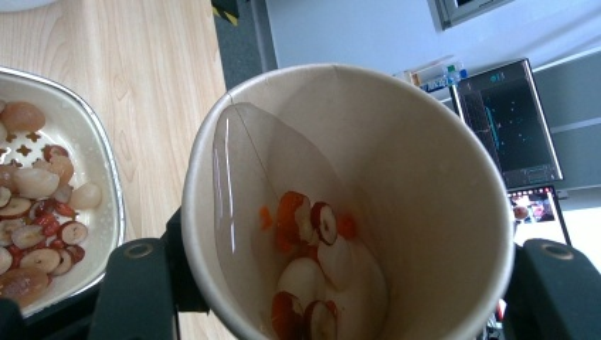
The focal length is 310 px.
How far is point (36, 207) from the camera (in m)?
0.187
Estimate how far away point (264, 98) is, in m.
0.094
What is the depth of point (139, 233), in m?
0.349
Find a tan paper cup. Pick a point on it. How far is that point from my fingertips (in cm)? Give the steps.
Where the fingertips would meet: at (323, 193), depth ≈ 11.2 cm
Tan paper cup: at (391, 160), depth ≈ 11.2 cm
Ahead = object depth − fingertip depth = 11.2 − 11.2 = 0.0 cm
Right of the fingertips ≈ 2.5 cm
Down from the fingertips ≈ -1.2 cm
Straight-line distance = √(ahead² + right² + down²) = √(0.0² + 2.5² + (-1.2)²) = 2.8 cm
